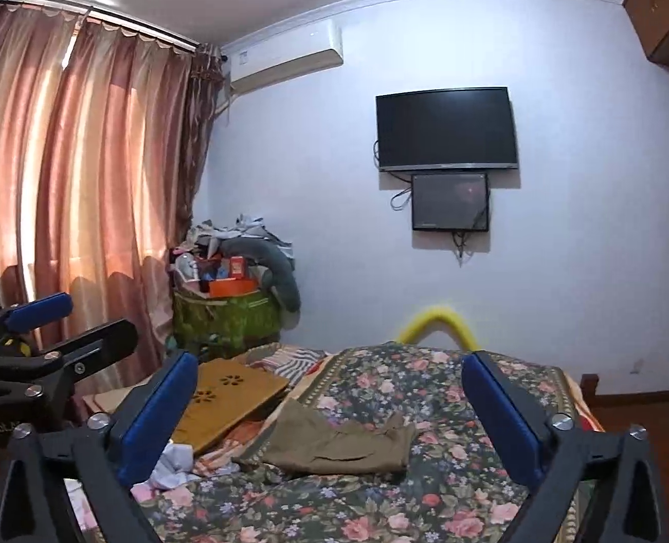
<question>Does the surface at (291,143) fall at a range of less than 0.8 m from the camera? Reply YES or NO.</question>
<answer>NO</answer>
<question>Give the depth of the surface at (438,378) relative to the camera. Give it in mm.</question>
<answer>832 mm</answer>
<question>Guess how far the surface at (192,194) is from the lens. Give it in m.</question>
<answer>2.050 m</answer>
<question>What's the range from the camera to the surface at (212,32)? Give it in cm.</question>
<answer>171.5 cm</answer>
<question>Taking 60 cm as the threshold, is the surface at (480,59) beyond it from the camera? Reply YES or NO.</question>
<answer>YES</answer>
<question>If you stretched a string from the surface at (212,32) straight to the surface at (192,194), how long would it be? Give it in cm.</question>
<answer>126.0 cm</answer>
